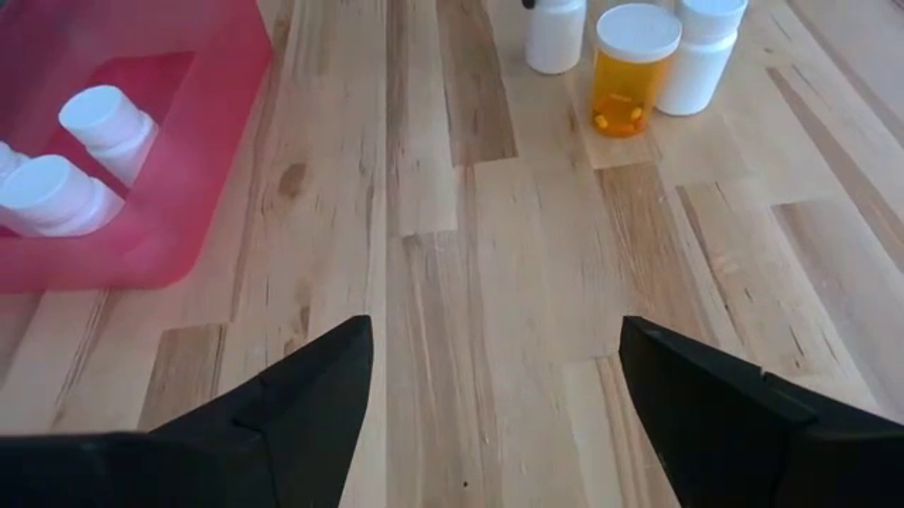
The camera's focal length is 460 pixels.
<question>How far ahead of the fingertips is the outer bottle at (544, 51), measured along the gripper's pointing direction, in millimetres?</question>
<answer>Approx. 254 millimetres</answer>
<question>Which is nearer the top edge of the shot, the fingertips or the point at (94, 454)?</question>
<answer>The fingertips</answer>
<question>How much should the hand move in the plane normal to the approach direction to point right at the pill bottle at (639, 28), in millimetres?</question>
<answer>Right: 89 millimetres and up: 85 millimetres</answer>
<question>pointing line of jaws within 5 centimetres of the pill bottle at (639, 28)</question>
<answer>Nope</answer>
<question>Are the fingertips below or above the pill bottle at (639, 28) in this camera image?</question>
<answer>Below</answer>
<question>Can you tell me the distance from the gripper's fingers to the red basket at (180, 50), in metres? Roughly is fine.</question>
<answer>Approx. 0.44 metres</answer>
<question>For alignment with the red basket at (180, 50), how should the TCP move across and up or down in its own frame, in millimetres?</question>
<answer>Left: 257 millimetres and up: 85 millimetres</answer>
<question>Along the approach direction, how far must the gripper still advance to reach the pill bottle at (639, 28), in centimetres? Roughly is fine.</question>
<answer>Approx. 18 centimetres</answer>
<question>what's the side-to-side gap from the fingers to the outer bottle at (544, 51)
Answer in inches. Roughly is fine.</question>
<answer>Right: 2 inches</answer>
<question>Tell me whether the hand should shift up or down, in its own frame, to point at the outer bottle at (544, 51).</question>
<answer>Up</answer>
